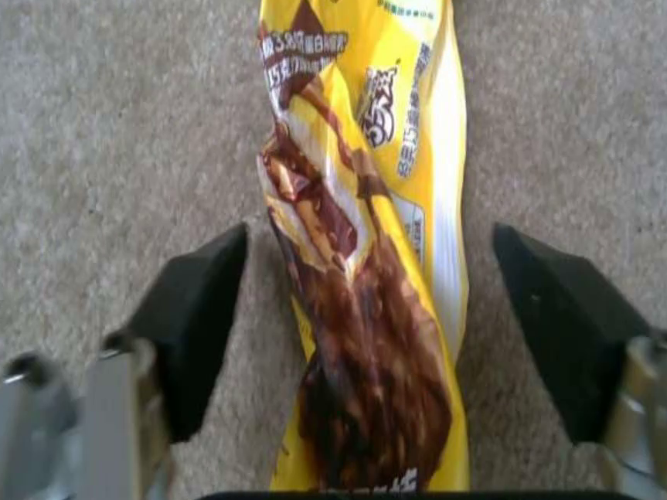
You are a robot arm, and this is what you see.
camera range to the yellow snack wrapper at (x=368, y=221) ... 9.9 cm
measured depth of the spot at pixel (x=344, y=426) ... 9.5 cm
the spot at pixel (x=586, y=39) rearward offset from the spot at pixel (x=171, y=271) ... 4.1 cm
larger camera distance the spot at pixel (x=522, y=150) or the spot at pixel (x=604, y=389) ... the spot at pixel (x=522, y=150)
the spot at pixel (x=73, y=103) observed depth ... 14.4 cm
the yellow snack wrapper at (x=368, y=221) → the spot at pixel (x=77, y=211) length ... 10.9 cm
